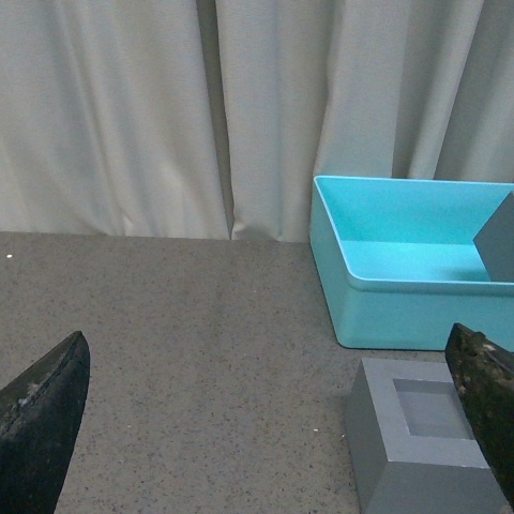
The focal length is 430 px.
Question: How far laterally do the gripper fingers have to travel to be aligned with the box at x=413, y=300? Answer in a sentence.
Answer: The lateral shift required before the jaws line up with the box at x=413, y=300 is 178 millimetres to the right.

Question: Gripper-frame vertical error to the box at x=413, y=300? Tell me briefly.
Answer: Shift 173 millimetres down.

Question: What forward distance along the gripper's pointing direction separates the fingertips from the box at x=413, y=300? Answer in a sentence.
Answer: Along the gripper's pointing direction, the box at x=413, y=300 lies ahead of the fingertips by 264 millimetres.

